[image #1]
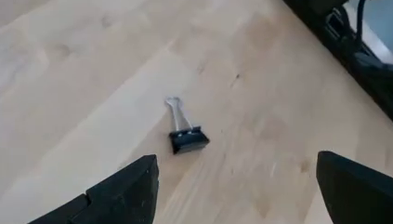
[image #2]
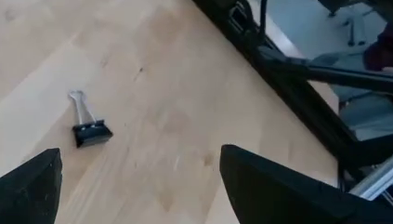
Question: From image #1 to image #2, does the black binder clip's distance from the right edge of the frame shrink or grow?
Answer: grow

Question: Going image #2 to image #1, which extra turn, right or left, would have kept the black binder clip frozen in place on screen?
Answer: right

